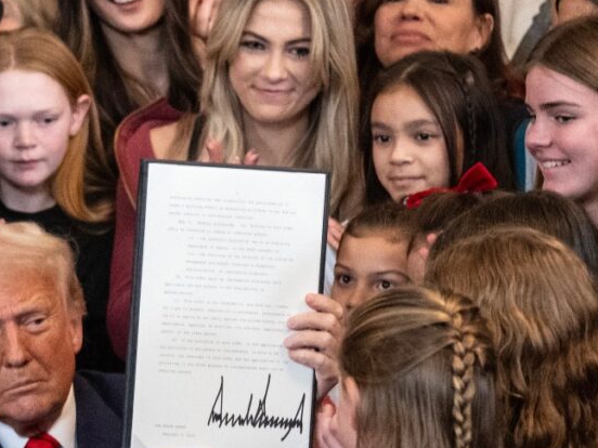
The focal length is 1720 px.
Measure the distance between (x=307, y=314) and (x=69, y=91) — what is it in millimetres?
1953

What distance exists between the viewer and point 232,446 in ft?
11.1

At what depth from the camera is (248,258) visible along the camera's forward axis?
10.9ft

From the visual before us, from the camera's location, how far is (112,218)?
16.4 ft

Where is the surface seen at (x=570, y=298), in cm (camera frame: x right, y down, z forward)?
(50, 14, 315)

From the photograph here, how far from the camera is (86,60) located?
17.6 feet

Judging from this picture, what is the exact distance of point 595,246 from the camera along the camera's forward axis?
3.49 m

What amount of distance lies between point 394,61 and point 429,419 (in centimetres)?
264

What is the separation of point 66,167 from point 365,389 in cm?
232

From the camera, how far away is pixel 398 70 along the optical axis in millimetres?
4819

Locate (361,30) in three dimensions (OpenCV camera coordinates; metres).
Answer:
(0.20, -0.62, 5.56)

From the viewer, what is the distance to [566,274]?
316cm

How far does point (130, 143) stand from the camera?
194 inches

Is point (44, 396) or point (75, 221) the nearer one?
point (44, 396)

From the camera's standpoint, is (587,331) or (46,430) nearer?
(587,331)

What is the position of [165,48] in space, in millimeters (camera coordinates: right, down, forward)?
(-419, -552, 5425)

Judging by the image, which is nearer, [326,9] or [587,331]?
[587,331]

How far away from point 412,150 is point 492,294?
1.59 meters

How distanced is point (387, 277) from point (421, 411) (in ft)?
4.03

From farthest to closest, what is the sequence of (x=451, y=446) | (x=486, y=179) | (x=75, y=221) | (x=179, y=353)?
(x=75, y=221), (x=486, y=179), (x=179, y=353), (x=451, y=446)

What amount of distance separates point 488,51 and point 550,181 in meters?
1.52

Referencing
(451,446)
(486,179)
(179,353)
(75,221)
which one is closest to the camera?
(451,446)

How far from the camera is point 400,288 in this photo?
2.98 meters
